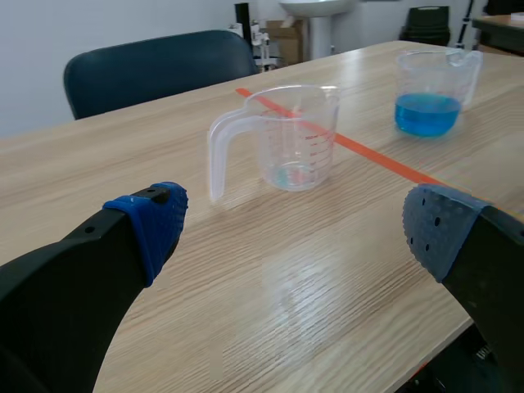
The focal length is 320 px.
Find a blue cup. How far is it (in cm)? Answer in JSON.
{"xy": [434, 83], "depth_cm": 36.3}
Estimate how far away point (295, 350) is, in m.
0.20
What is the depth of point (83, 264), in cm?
7.4
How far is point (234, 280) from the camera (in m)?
0.24
